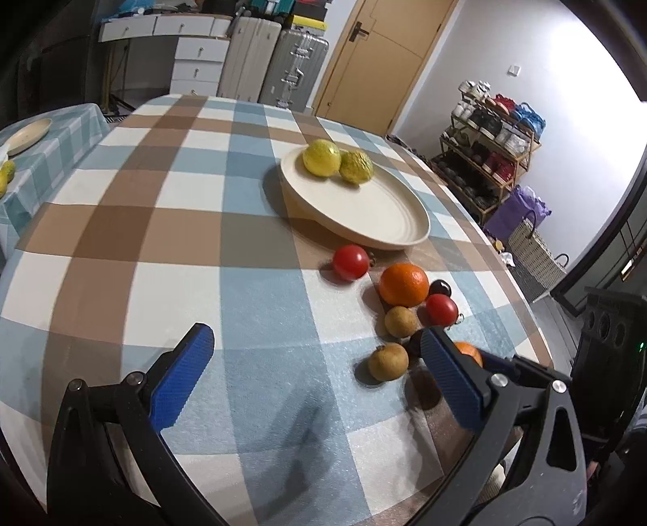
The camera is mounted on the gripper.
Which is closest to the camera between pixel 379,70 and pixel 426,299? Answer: Pixel 426,299.
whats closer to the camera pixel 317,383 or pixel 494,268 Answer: Pixel 317,383.
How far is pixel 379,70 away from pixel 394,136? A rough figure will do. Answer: 40 inches.
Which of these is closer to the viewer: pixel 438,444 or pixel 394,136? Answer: Pixel 438,444.
